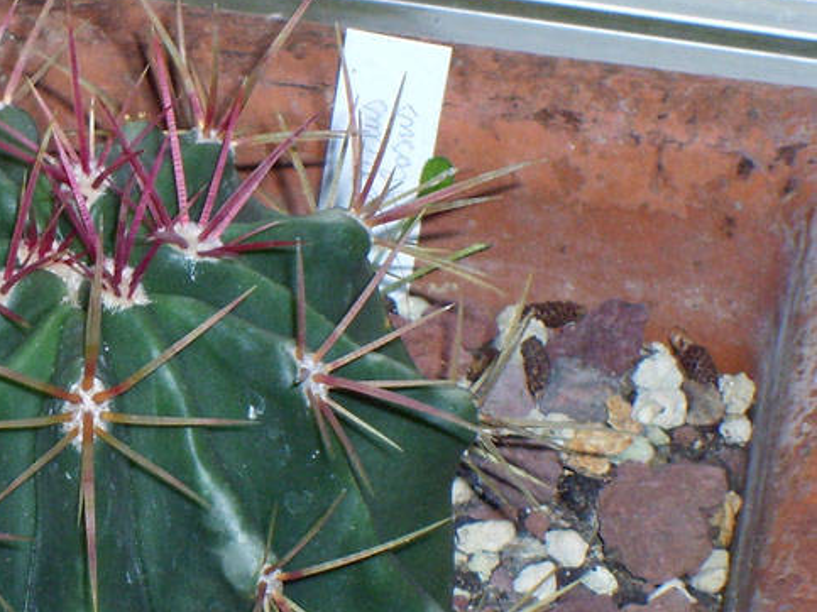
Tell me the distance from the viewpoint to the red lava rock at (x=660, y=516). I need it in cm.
Roughly 34.7 cm.

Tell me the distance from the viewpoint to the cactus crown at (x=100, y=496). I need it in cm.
Roughly 26.7 cm.

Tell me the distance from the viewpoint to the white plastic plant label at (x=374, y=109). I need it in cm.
Roughly 35.8 cm.

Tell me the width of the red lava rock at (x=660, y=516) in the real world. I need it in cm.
Around 2.0 cm across.

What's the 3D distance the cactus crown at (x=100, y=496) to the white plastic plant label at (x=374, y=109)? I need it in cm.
I'd say 11.7 cm.

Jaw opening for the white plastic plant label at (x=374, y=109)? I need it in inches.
About 0.7 in, judging by the image.

